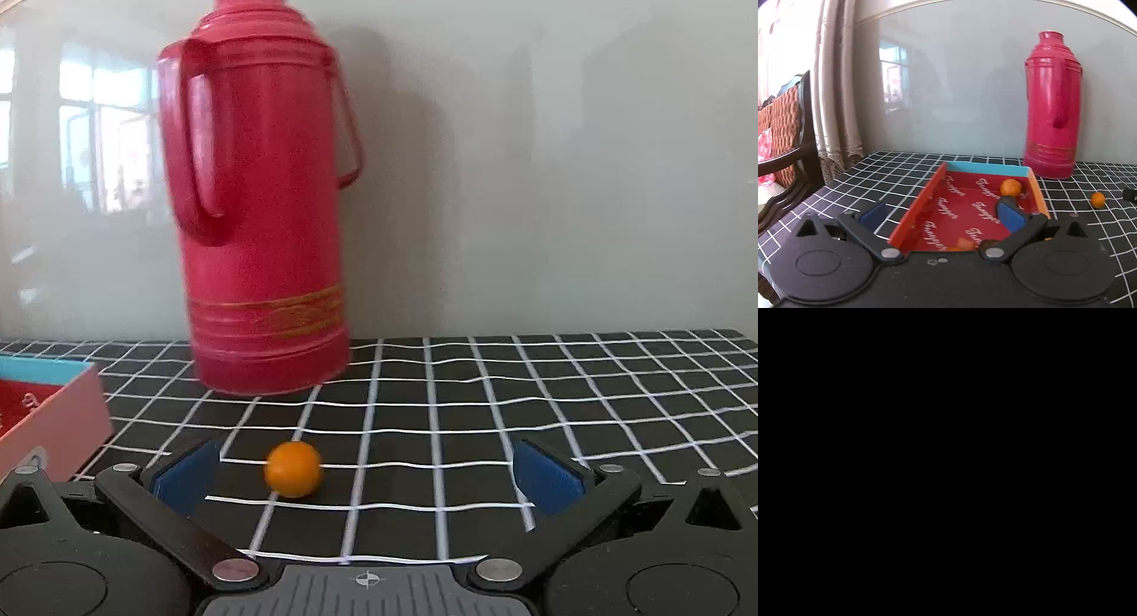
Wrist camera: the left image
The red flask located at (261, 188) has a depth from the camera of 32.1cm.
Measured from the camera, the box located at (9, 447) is 17.8cm away.
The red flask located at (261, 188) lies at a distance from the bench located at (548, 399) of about 27.6cm.
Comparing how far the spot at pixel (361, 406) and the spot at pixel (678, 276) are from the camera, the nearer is the spot at pixel (361, 406).
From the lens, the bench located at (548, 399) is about 33.6cm away.
